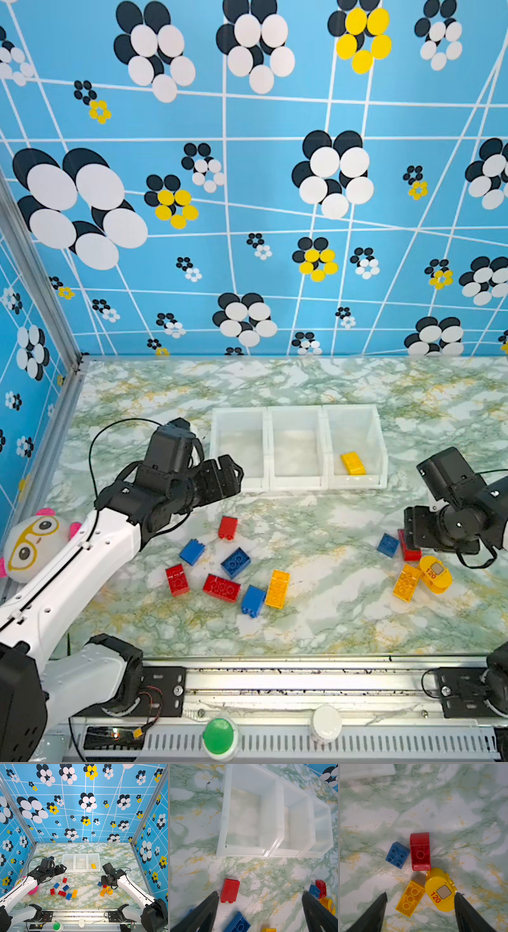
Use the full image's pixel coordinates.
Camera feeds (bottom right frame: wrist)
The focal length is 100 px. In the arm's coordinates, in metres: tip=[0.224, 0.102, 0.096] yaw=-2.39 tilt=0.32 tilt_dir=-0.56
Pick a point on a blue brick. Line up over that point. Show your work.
Blue brick: at (397, 855)
Going straight down, the gripper lands at: (422, 868)
Gap right in the image ~ -0.042 m
Gap up in the image ~ 0.021 m
Image right, in the arm's axes = (cos(yaw), sin(yaw)) = (cos(-2.39), sin(-2.39)) = (-0.731, -0.683)
Image up, in the arm's axes = (-sin(yaw), cos(yaw)) = (0.683, -0.731)
Move = gap right * image right + gap up * image up = -0.042 * (-0.731, -0.683) + 0.021 * (0.683, -0.731) = (0.045, 0.013) m
Goal = tip + move = (0.224, 0.102) + (0.045, 0.013) = (0.269, 0.115) m
Distance to move = sqrt(0.045**2 + 0.013**2) = 0.047 m
Lined up before moving (within 0.02 m)? 0.047 >= 0.02, so no
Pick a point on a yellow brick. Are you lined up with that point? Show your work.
Yellow brick: at (410, 898)
Going straight down, the gripper lands at: (422, 868)
Gap right in the image ~ -0.020 m
Gap up in the image ~ -0.054 m
Image right, in the arm's axes = (cos(yaw), sin(yaw)) = (cos(-2.39), sin(-2.39)) = (-0.731, -0.683)
Image up, in the arm's axes = (-sin(yaw), cos(yaw)) = (0.683, -0.731)
Move = gap right * image right + gap up * image up = -0.020 * (-0.731, -0.683) + (-0.054) * (0.683, -0.731) = (-0.022, 0.053) m
Goal = tip + move = (0.224, 0.102) + (-0.022, 0.053) = (0.202, 0.155) m
Distance to move = sqrt((-0.022)**2 + 0.053**2) = 0.057 m
Lined up (within 0.02 m)? 0.057 >= 0.02, so no
